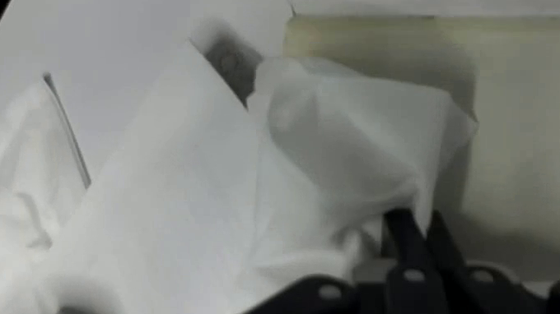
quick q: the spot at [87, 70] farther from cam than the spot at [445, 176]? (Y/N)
Y
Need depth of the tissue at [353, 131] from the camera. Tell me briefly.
The camera is 167 millimeters from the tissue at [353, 131].
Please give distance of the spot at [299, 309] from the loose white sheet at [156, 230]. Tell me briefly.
Best guess: 119 millimeters.
